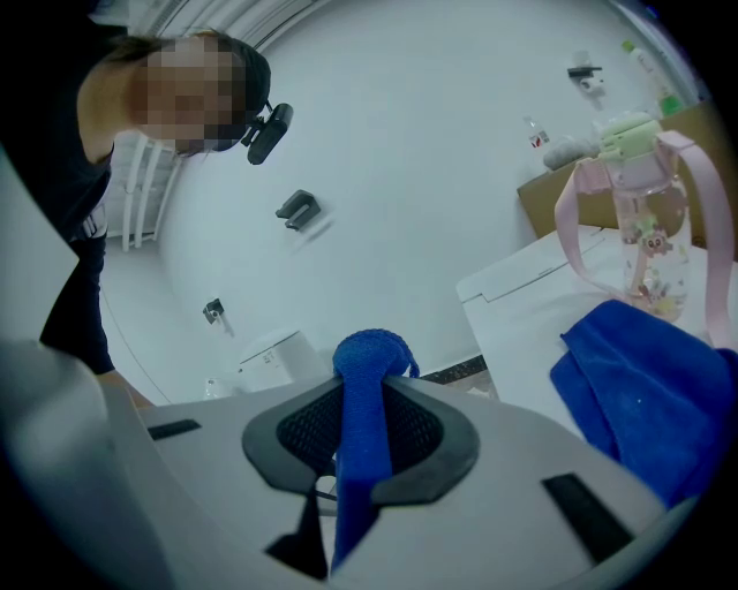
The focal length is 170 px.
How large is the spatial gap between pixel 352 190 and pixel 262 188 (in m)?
0.549

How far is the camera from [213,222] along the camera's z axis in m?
0.983

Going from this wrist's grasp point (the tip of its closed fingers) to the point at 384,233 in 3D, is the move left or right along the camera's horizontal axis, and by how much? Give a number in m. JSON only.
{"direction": "right", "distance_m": 0.081}

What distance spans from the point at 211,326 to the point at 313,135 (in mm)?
1724

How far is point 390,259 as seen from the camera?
708 millimetres

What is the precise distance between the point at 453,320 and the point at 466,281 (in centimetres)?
30.5

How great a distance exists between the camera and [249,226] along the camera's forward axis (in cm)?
88.2

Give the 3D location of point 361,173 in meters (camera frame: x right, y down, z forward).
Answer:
(-0.020, -0.487, 0.646)

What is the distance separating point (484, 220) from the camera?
561mm

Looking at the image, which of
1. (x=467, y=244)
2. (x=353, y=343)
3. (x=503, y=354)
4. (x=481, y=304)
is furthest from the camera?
(x=467, y=244)

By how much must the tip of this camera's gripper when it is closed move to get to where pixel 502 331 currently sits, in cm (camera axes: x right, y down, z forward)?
(21.2, 0.9, 11.3)

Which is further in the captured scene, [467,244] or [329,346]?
[329,346]

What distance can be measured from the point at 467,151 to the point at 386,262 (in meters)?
0.556

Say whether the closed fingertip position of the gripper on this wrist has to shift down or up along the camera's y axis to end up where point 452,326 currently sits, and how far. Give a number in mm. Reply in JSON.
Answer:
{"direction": "down", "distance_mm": 107}

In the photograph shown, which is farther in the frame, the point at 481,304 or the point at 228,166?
the point at 228,166

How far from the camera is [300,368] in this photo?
25.39 inches

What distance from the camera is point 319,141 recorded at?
2.132ft

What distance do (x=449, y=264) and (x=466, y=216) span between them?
0.654ft

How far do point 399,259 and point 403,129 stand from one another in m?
0.548

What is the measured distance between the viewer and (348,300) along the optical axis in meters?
0.807

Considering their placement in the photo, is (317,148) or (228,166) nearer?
(317,148)

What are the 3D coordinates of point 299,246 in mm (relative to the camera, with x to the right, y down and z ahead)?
(-332, -218, 815)

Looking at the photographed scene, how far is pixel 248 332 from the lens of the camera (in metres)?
1.102

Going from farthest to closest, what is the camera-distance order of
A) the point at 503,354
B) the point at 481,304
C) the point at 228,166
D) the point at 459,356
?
the point at 228,166 > the point at 459,356 > the point at 481,304 > the point at 503,354

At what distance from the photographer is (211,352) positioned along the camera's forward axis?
1436mm

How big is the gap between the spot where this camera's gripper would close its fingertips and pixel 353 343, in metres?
0.019

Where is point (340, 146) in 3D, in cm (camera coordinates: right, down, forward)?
(-11.2, -63.2, 63.5)
